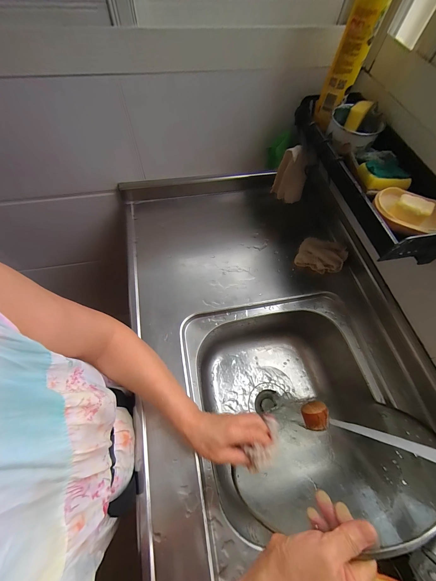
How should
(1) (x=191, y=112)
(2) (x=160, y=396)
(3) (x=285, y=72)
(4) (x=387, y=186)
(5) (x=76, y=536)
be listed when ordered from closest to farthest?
(5) (x=76, y=536)
(2) (x=160, y=396)
(4) (x=387, y=186)
(3) (x=285, y=72)
(1) (x=191, y=112)

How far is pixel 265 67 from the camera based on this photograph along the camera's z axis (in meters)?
0.557

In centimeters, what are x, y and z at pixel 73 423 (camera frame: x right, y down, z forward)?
(-14.3, 13.2, 22.9)

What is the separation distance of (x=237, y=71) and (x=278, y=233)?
42.8 cm

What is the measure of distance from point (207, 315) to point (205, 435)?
25.4 centimetres

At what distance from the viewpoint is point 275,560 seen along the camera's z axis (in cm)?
24.0

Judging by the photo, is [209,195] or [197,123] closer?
[209,195]

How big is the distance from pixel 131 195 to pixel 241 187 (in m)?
0.345

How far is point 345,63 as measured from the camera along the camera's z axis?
42.8 centimetres

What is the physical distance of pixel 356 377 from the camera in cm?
65.2

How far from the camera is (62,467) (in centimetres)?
20.9

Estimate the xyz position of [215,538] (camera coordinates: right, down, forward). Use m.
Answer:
(-0.003, 0.410, 0.380)

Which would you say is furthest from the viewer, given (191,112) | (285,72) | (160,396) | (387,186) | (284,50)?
(191,112)

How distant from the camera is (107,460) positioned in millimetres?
294

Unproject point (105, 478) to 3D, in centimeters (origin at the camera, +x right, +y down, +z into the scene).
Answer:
(-14.2, 23.7, 29.1)

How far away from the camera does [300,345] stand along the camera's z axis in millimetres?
700

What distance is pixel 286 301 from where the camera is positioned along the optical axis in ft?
1.888

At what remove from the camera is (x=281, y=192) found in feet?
2.036

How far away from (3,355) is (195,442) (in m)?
0.287

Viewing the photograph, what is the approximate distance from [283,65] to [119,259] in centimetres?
80.5

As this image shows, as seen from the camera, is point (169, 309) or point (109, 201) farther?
point (109, 201)

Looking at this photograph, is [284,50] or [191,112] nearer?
[284,50]

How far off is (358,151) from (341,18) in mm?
268
